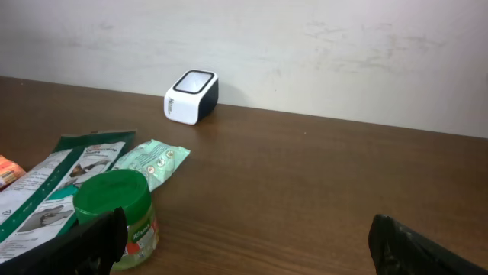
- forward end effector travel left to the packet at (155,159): 9 inches
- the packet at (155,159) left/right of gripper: left
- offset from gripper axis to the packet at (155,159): left by 5 inches, down by 4 inches
